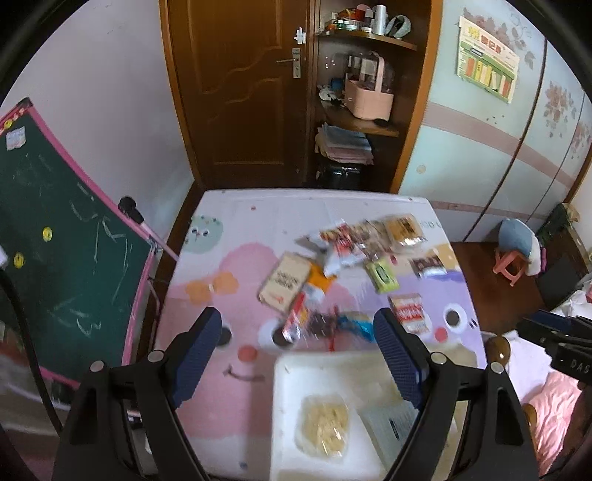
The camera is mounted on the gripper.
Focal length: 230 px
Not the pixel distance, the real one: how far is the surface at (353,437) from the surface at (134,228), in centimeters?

It comes to 74.7 centimeters.

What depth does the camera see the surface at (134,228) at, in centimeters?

56.6 centimeters or so.

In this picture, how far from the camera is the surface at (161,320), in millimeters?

Looks like 376 millimeters.

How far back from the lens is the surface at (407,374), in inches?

Estimated at 2.8 inches.

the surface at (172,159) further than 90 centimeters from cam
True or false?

true

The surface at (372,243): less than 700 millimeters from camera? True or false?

true

